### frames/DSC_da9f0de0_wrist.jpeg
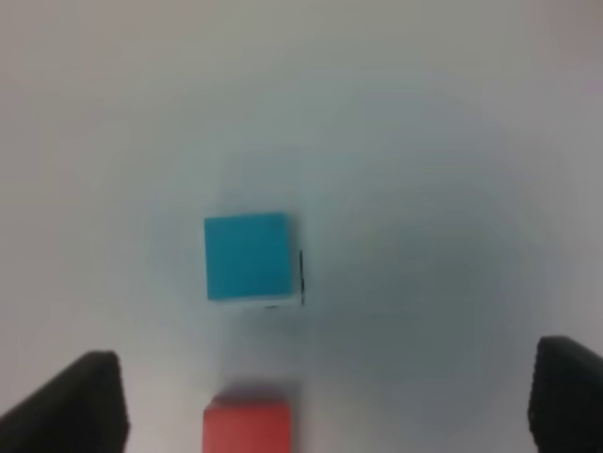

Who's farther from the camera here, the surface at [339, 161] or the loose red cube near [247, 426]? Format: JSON {"result": "surface at [339, 161]"}
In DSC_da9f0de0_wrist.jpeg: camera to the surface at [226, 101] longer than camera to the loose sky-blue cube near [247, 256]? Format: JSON {"result": true}
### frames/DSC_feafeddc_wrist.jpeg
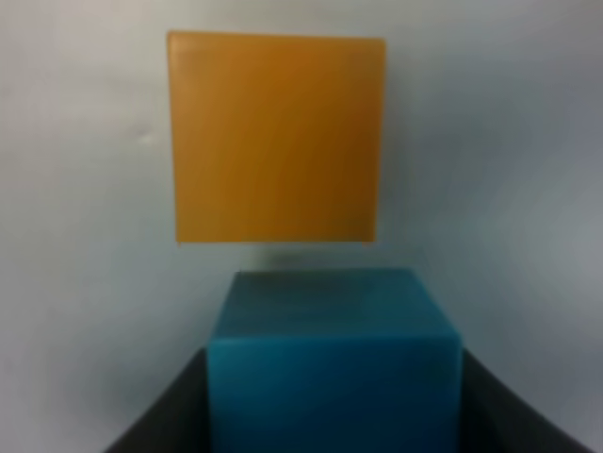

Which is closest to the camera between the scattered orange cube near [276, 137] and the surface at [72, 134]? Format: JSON {"result": "scattered orange cube near [276, 137]"}
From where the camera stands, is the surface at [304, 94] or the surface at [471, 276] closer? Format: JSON {"result": "surface at [304, 94]"}
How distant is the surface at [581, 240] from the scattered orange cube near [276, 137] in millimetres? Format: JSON {"result_mm": 95}
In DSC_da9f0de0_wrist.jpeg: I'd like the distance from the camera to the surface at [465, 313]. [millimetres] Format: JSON {"result_mm": 310}
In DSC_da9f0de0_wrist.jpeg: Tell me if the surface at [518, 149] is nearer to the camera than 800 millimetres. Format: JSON {"result": true}
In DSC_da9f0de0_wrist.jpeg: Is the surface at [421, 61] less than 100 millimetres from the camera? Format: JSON {"result": false}
